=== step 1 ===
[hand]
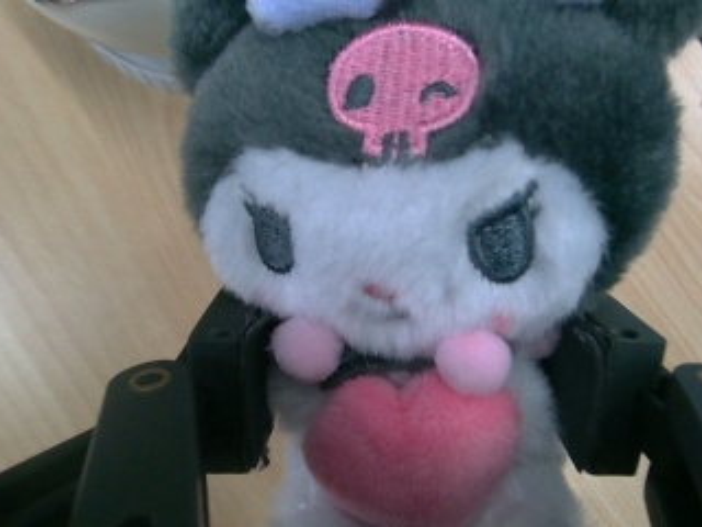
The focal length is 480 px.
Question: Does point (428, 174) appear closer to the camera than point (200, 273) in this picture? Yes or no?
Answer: yes

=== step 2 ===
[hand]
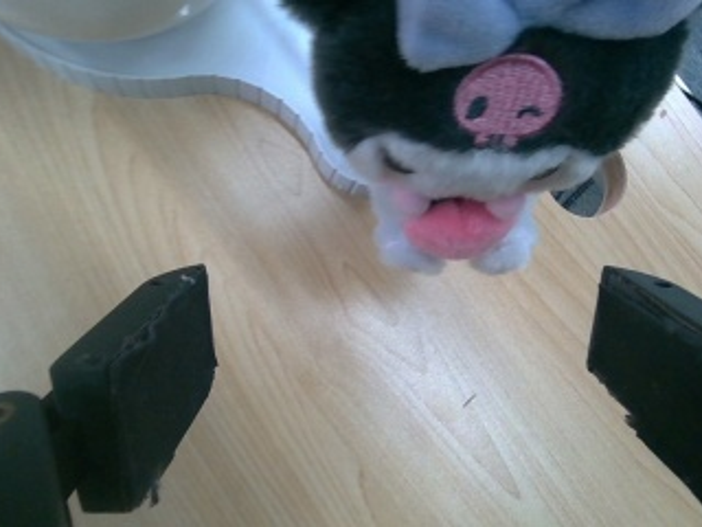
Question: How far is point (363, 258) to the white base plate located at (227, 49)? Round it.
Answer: Just about 11 cm.

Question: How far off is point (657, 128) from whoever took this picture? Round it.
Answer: It's 26 cm away.

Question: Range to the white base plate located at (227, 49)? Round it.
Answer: Maybe 21 cm.

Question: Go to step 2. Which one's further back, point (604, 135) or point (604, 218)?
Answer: It would be point (604, 218).

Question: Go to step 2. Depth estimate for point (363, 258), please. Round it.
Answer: Roughly 22 cm.

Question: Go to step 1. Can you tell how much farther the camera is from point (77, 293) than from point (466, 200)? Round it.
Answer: It's 17 cm farther away.

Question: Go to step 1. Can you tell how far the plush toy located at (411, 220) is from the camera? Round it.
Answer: It's roughly 7 cm from the lens.

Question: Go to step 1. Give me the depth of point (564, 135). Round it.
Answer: It's about 6 cm away.

